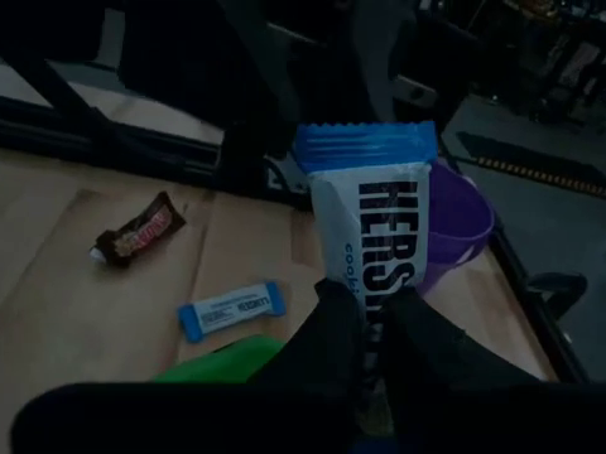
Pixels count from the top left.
Next, the distance between point (539, 208) and the blue-and-white candy bar near (374, 221). Use inches. Leave out the unit. Answer: 119.3
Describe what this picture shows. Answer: A dark gripper holds up a blue-and-white Hershey's bar above a wooden surface with a similar bar, a brown-wrapped candy, a purple container and a green object on it.
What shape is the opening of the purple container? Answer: The opening of the purple container is round.
